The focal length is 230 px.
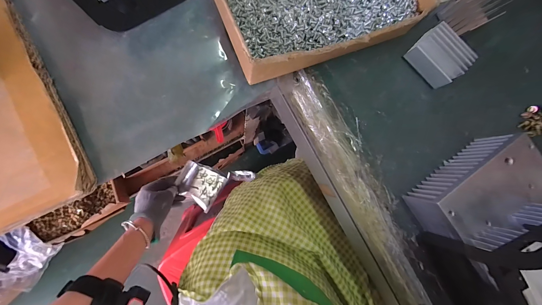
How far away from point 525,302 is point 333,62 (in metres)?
0.26

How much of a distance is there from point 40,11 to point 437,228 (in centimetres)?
46.4

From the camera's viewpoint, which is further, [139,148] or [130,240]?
[130,240]

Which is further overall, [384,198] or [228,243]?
[228,243]

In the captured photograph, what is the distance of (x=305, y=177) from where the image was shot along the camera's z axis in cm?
40.4

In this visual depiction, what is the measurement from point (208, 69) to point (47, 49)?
0.16 meters

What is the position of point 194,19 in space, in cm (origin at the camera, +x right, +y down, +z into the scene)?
(-8.3, -14.4, 24.8)

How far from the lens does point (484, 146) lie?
24.9 cm

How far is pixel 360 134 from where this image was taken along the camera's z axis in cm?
25.7

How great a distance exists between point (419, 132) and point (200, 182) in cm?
39.1

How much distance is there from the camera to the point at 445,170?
0.26 meters

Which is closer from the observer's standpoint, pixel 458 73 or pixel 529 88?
pixel 458 73

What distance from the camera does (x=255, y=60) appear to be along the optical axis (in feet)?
0.64

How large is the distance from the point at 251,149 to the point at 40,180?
0.79 m

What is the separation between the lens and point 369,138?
25.9 centimetres

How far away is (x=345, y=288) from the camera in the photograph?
13.29 inches

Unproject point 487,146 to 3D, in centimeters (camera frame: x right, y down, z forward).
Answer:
(23.3, -0.7, 24.6)

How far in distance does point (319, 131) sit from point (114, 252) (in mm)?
333

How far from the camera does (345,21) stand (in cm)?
24.4

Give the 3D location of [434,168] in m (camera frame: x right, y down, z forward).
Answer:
(0.191, 0.019, 0.268)

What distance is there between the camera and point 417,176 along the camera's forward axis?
0.27 meters
